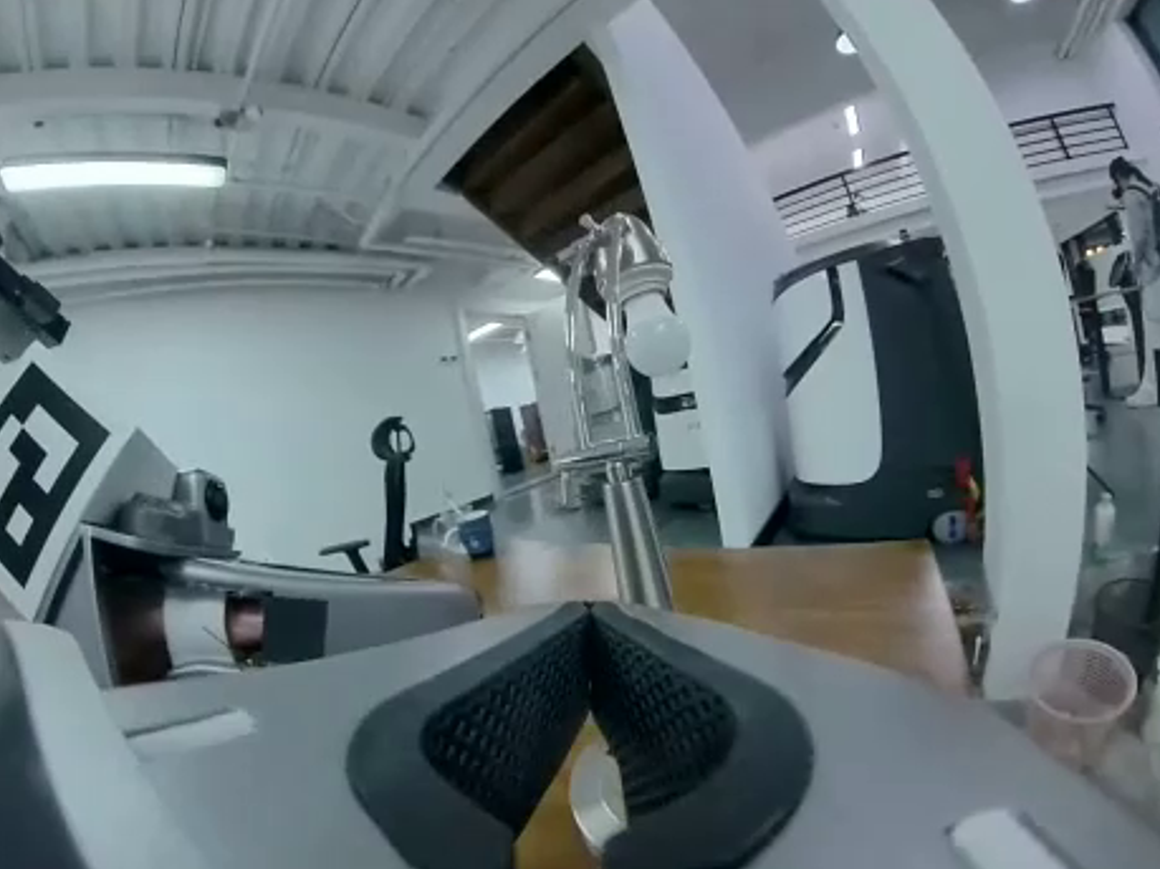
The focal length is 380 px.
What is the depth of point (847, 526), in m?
1.239
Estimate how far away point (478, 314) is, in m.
4.477
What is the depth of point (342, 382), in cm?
317.9
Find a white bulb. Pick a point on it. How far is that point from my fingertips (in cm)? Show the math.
Where the fingertips would meet: pixel (567, 586), depth ≈ 10.7 cm
White bulb: pixel (655, 337), depth ≈ 26.7 cm
Forward = object depth − fingertip depth = 26.7 − 10.7 = 16.0 cm
Right of the fingertips ≈ 5.3 cm
Down from the fingertips ≈ -10.3 cm
Straight-line distance = √(forward² + right² + down²) = √(16.0² + 5.3² + (-10.3)²) = 19.8 cm
